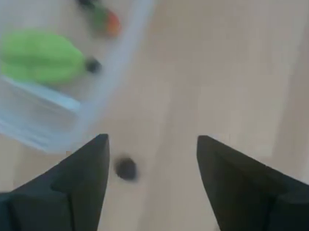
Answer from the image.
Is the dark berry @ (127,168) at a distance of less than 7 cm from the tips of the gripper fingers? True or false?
false
